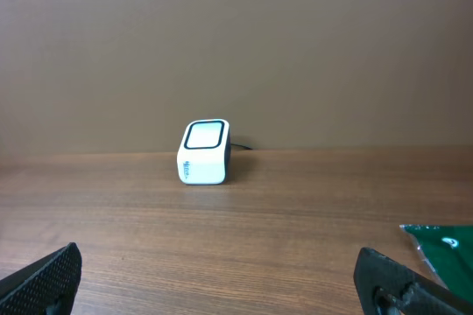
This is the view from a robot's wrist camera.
<question>Compute the lateral displacement of the green packet from the center of the fingertips. No need to be exact.</question>
<answer>265 mm to the right</answer>
<question>the depth at the green packet? No need to be exact.</question>
<answer>309 mm</answer>
